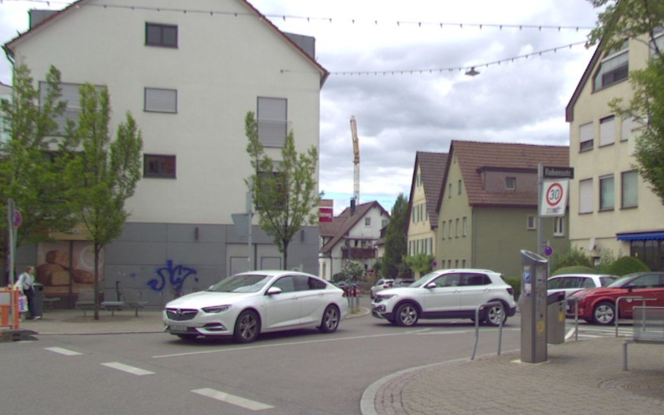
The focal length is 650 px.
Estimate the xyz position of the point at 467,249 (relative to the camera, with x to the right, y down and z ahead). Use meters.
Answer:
(9.05, 2.69, 42.43)

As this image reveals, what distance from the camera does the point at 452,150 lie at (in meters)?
46.1

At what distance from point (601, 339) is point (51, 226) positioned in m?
18.5

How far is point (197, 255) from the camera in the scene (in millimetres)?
28674

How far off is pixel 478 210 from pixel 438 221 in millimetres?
7611

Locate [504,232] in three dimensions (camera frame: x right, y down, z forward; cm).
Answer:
(1143, 162, 4214)

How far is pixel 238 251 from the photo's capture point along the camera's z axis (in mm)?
29112

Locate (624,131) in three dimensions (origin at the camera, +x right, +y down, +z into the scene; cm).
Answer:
(1392, -354, 3014)

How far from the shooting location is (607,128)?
3138cm

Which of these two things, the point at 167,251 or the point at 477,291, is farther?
the point at 167,251

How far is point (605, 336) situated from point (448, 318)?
13.5 ft

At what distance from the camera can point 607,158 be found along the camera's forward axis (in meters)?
31.1

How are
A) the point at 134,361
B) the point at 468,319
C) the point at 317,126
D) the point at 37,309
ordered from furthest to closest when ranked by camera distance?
the point at 317,126 > the point at 37,309 > the point at 468,319 > the point at 134,361

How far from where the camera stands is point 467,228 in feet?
140

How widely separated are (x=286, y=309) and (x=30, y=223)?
41.4 feet

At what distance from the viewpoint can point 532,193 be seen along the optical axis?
4319 cm

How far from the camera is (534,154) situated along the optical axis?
4632 centimetres

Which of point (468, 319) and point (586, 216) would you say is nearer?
point (468, 319)

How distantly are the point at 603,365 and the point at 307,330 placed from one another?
6.77 metres

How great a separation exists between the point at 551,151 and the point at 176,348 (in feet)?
131

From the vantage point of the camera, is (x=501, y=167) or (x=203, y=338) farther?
(x=501, y=167)

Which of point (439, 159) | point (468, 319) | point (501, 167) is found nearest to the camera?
point (468, 319)

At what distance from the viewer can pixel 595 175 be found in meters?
32.3
